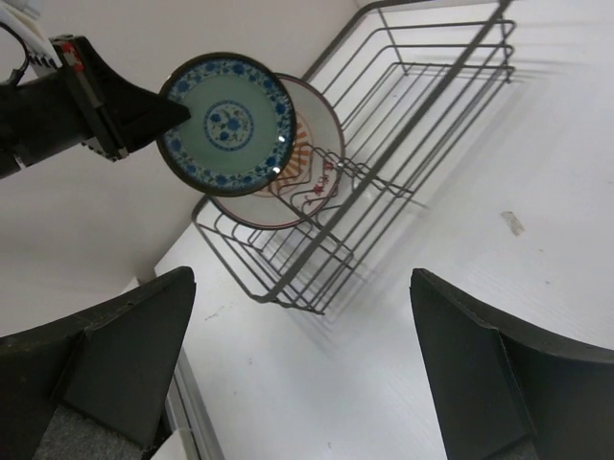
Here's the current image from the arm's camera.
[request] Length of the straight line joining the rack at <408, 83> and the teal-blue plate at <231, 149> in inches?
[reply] 12.3 inches
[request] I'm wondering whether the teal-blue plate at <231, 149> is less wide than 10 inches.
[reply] yes
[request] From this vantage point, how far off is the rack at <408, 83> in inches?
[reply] 22.6 inches
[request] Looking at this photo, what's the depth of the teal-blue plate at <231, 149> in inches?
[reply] 16.4 inches
